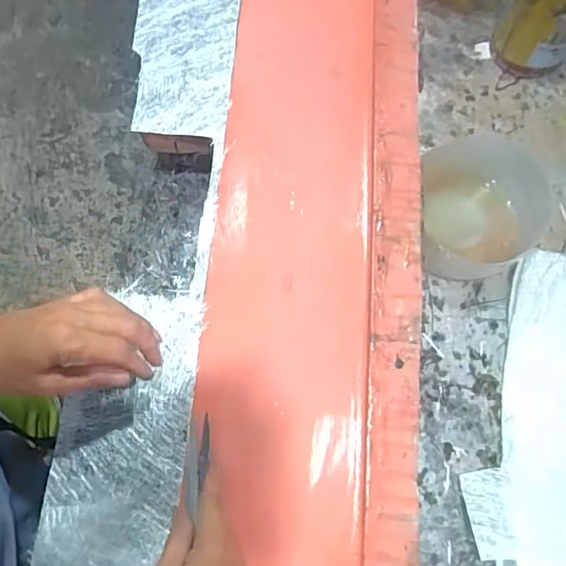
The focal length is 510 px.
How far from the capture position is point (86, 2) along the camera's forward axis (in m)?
1.553

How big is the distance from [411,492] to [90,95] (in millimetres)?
1412

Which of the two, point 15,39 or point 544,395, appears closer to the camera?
point 544,395

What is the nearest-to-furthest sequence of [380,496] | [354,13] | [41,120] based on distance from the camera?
[380,496] < [354,13] < [41,120]

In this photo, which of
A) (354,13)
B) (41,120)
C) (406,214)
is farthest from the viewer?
(41,120)

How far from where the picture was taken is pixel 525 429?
23.06 inches

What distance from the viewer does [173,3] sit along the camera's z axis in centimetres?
56.0

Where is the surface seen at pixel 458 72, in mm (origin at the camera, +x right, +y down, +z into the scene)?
(251, -303, 744)

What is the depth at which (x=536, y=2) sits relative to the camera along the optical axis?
0.664 metres

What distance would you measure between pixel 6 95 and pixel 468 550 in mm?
1569

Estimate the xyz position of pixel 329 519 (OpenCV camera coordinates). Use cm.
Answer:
(3.7, 18.8, 41.3)

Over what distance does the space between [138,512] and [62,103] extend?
1.343m

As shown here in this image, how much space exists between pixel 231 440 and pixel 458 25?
2.266 feet

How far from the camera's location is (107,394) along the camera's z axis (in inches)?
17.50

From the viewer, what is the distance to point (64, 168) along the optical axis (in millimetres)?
1380

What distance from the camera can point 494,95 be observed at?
0.734 metres

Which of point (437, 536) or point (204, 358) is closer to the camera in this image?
point (204, 358)

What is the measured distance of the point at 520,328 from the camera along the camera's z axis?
621 millimetres

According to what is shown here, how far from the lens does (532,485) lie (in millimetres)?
553

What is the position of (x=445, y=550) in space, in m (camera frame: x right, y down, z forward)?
(0.166, 0.276, 0.544)

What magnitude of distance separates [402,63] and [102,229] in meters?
1.048

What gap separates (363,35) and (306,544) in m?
0.487
